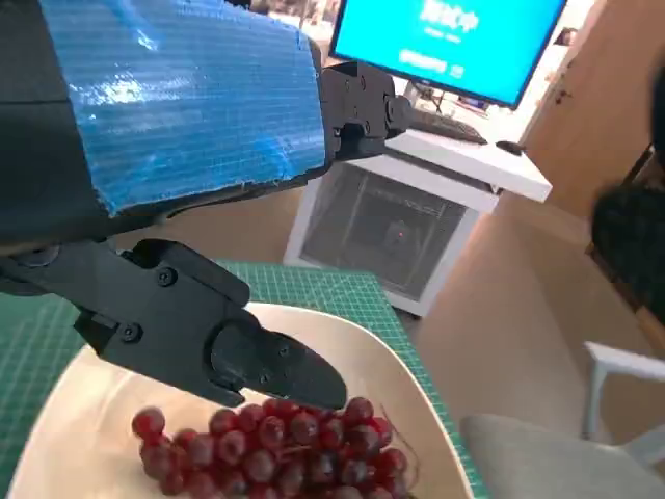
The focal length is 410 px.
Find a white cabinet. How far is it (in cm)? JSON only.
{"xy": [404, 228], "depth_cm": 153.5}
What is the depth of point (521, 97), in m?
1.16
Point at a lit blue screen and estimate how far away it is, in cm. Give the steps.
Pixel: (457, 41)
Endpoints: (333, 54), (542, 54)
Apparent size = 542 − 333 = 209 px
Physical size ≈ 57.3 cm
Distance from the camera = focal length × physical size / apparent size = 410 × 57.3 / 209 = 112.4 cm
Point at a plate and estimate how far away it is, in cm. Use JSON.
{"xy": [373, 355], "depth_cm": 31.6}
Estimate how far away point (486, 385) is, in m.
1.36
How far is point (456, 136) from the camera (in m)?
1.19
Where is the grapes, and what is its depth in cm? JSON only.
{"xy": [276, 443], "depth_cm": 22.9}
